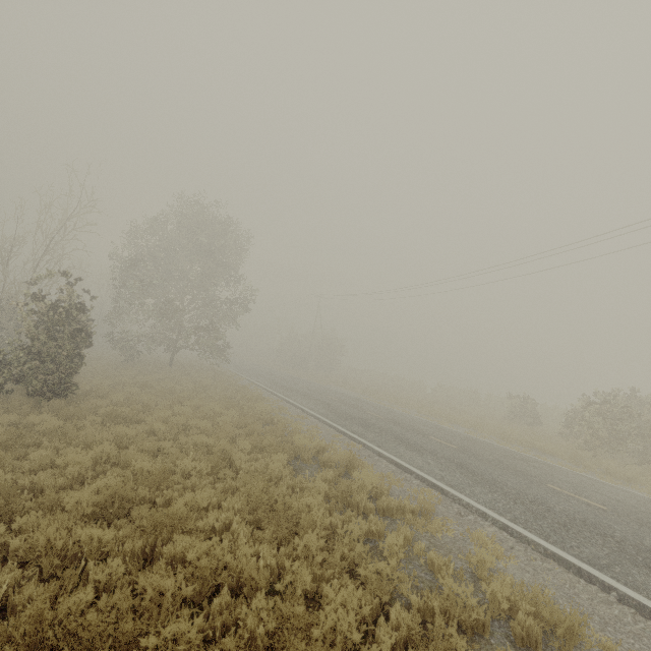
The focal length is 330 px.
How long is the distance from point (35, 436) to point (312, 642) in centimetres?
895

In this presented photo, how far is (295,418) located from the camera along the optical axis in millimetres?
15875

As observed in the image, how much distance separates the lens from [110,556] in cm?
474

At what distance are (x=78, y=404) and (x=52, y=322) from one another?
3182mm

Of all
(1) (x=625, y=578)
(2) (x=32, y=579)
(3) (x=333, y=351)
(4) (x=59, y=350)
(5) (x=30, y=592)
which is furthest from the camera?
(3) (x=333, y=351)

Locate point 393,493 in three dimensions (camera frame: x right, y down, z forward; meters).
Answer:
(1.77, 4.40, 8.50)

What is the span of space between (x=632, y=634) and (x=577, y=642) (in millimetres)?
1111

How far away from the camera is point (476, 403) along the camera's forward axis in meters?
31.3

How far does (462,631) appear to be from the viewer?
4.38 m

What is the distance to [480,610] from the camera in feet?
14.4

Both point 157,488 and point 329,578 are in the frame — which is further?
point 157,488

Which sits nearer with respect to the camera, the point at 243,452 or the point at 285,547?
the point at 285,547

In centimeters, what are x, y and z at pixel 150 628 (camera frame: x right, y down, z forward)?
(-193, 332, 358)

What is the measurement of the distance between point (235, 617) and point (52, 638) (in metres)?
1.87

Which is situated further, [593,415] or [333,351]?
[333,351]

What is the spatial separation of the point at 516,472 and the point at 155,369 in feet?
79.2

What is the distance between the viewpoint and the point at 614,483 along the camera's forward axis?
1179 cm

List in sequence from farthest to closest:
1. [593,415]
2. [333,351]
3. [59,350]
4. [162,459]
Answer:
[333,351], [593,415], [59,350], [162,459]

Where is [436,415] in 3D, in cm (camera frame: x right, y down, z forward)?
(763, 617, 2230)

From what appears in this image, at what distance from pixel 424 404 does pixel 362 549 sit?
22.5 meters

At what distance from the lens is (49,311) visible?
1125cm
